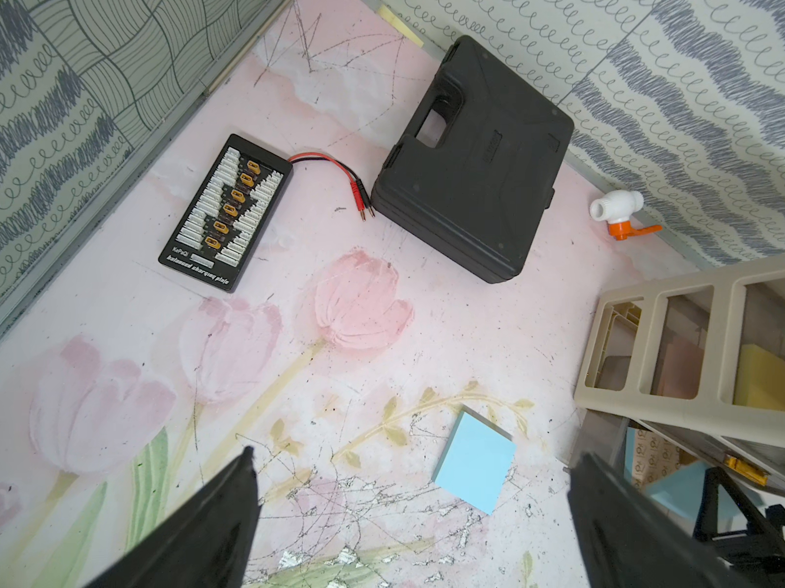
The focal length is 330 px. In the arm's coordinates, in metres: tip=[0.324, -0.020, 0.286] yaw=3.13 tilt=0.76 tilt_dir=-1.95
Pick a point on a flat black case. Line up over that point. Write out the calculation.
Flat black case: at (470, 158)
Going straight down, the gripper lands at: (332, 399)
Offset right in the image ~ 0.132 m
Offset up in the image ~ 0.243 m
Image right, in the arm's axes = (cos(yaw), sin(yaw)) = (cos(3.13), sin(3.13)) = (-1.000, 0.012)
Image up, in the arm's axes = (-sin(yaw), cos(yaw)) = (-0.012, -1.000)
Move = offset right * image right + offset up * image up = 0.132 * (-1.000, 0.012) + 0.243 * (-0.012, -1.000) = (-0.135, -0.241) m
Target = tip + move = (0.324, -0.020) + (-0.135, -0.241) = (0.189, -0.261) m
Length of the move = sqrt((-0.135)**2 + (-0.241)**2) = 0.276 m
Lined up to begin with (within 0.02 m)? 0.276 >= 0.02, so no
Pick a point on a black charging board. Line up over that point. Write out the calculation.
Black charging board: at (226, 211)
Going straight down, the gripper lands at: (332, 399)
Offset right in the image ~ -0.113 m
Offset up in the image ~ 0.172 m
Image right, in the arm's axes = (cos(yaw), sin(yaw)) = (cos(3.13), sin(3.13)) = (-1.000, 0.012)
Image up, in the arm's axes = (-sin(yaw), cos(yaw)) = (-0.012, -1.000)
Move = offset right * image right + offset up * image up = -0.113 * (-1.000, 0.012) + 0.172 * (-0.012, -1.000) = (0.111, -0.173) m
Target = tip + move = (0.324, -0.020) + (0.111, -0.173) = (0.435, -0.193) m
Length of the move = sqrt(0.111**2 + (-0.173)**2) = 0.206 m
Lined up to begin with (within 0.02 m)? 0.206 >= 0.02, so no
